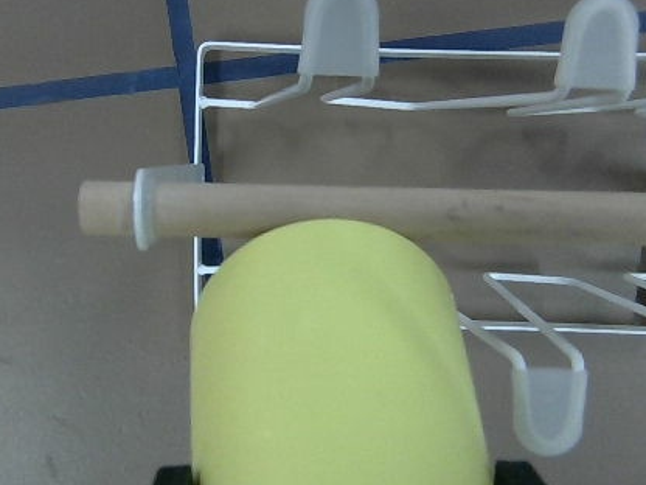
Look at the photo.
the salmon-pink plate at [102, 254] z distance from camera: Not in frame.
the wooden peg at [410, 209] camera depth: 17.4cm.
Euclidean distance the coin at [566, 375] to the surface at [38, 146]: Coin not found.
